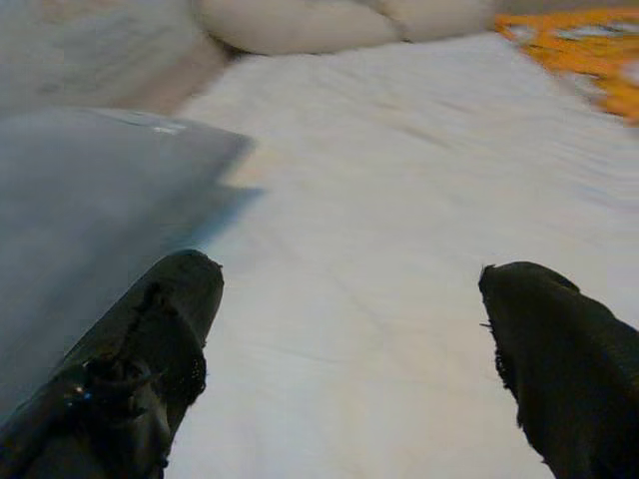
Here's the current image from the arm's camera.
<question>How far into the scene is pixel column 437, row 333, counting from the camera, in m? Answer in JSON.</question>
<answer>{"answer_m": 0.313}</answer>
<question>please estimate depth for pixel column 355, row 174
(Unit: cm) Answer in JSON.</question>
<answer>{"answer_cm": 52.6}</answer>
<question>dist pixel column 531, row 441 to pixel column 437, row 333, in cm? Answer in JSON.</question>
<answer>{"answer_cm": 24.1}</answer>
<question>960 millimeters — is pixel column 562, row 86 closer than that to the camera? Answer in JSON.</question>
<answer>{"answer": true}</answer>
